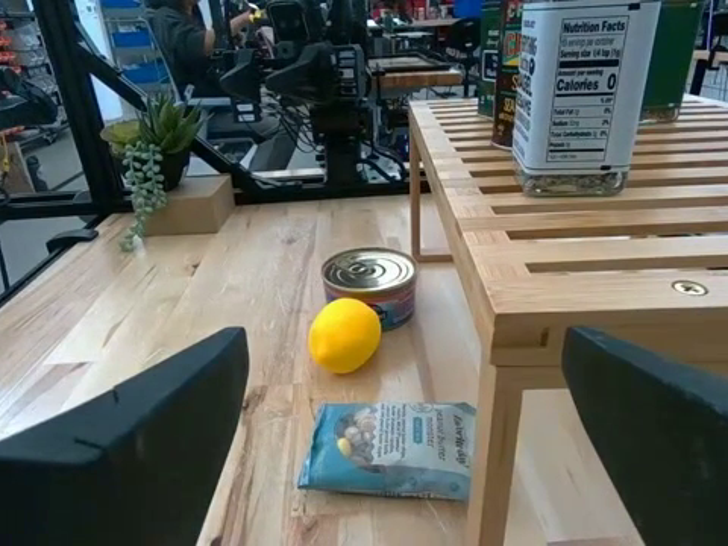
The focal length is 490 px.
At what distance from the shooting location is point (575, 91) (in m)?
0.191

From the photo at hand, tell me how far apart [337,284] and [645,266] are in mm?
285

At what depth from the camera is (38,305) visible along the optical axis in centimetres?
49.2

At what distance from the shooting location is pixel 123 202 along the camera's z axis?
73.6 centimetres

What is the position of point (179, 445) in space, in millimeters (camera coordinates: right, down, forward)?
(-28, 26, 74)

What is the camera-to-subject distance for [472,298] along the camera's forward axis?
163 mm

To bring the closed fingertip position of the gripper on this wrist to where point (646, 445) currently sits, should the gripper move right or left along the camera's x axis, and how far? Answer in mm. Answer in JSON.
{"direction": "right", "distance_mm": 36}

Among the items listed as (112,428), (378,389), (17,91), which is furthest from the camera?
(17,91)

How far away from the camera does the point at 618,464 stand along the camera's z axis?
8.7cm

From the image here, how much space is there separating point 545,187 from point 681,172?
0.078m

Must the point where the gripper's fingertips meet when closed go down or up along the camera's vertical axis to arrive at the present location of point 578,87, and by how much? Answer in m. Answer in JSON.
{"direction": "up", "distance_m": 0.091}

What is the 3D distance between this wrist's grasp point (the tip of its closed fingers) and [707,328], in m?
0.086

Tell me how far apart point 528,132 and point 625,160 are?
0.041 meters

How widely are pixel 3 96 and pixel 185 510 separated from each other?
101.9cm

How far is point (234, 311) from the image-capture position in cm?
46.6

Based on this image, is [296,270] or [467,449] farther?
[296,270]

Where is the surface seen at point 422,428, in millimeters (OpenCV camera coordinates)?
(35, 92, 291)

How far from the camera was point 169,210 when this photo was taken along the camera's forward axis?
0.625m

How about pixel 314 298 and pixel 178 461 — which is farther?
pixel 314 298

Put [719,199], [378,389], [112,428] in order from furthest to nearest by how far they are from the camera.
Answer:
[378,389]
[719,199]
[112,428]

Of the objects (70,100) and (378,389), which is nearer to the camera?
(378,389)

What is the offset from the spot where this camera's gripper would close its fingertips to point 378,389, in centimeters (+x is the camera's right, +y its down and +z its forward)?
(0.0, 6.6, 24.9)

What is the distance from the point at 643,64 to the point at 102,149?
716 millimetres

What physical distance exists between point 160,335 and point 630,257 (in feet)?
1.282

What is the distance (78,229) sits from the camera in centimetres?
67.1

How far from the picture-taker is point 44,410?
0.354 metres

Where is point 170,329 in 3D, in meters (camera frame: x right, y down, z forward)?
(-0.175, 0.051, 0.442)
